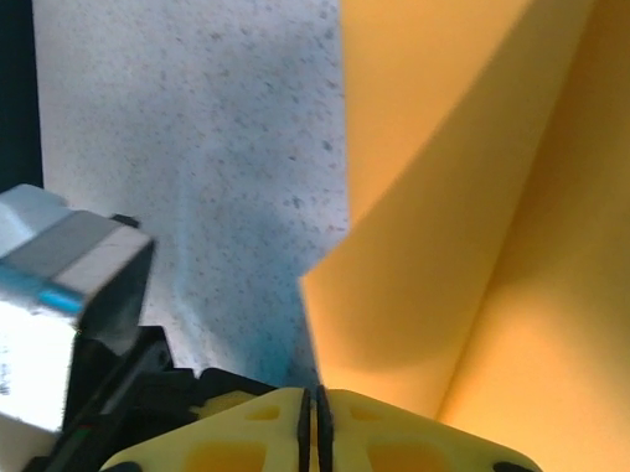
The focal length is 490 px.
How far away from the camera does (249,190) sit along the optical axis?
20.3cm

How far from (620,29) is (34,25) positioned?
630 millimetres

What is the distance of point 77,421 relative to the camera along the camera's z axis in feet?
0.485

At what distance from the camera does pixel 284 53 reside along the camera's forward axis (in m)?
0.174

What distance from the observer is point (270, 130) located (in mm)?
186

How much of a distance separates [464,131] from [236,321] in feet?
0.467

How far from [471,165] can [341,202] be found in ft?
0.151

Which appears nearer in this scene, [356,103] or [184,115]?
[356,103]

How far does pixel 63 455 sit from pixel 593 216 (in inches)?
5.93

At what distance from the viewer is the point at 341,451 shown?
0.216 feet

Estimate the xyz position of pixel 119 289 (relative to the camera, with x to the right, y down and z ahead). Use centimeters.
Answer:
(-4.9, 1.3, 12.1)

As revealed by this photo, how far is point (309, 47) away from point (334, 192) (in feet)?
0.164

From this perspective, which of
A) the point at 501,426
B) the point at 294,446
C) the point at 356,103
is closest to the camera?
the point at 294,446

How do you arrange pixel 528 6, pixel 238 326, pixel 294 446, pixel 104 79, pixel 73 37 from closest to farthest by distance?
pixel 294 446, pixel 528 6, pixel 238 326, pixel 104 79, pixel 73 37

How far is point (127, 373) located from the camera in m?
0.170

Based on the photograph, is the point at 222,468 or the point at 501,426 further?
the point at 501,426

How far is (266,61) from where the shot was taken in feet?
0.604

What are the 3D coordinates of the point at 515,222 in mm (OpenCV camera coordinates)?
(50, -3, 121)

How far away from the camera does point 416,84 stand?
0.436 feet

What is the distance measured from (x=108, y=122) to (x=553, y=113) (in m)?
0.324

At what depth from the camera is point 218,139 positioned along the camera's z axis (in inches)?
8.68

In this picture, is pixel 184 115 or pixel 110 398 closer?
pixel 110 398

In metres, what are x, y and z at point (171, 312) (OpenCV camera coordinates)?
(-0.086, 0.046, 0.291)
